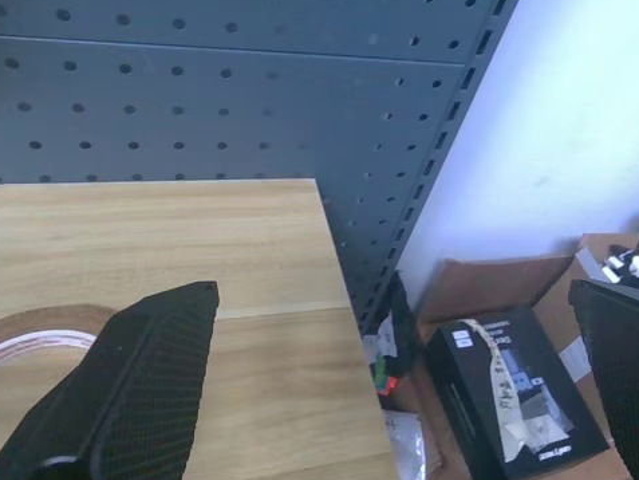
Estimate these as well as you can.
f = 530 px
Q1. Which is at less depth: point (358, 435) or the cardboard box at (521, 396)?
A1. point (358, 435)

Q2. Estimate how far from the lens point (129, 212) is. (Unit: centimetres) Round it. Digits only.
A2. 30

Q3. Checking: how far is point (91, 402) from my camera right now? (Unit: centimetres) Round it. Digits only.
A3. 6

